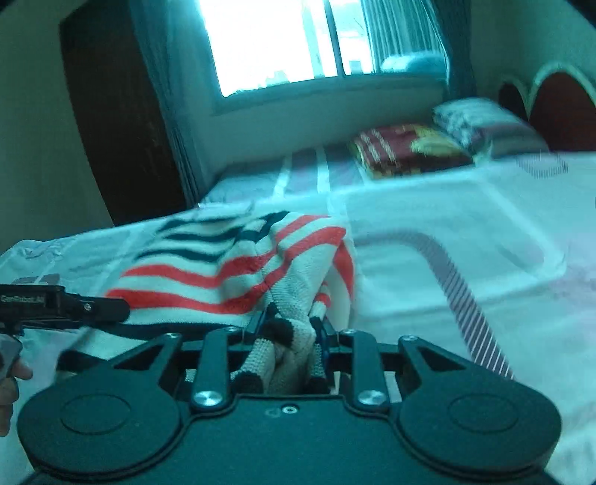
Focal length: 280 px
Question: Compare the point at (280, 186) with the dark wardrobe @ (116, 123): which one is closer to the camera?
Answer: point at (280, 186)

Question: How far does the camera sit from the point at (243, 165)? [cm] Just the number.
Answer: 174.0

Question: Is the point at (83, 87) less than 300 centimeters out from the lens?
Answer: yes

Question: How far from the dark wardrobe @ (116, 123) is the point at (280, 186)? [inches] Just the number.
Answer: 58.6

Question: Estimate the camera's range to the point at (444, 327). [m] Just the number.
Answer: 0.183

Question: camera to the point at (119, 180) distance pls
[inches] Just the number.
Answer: 74.8

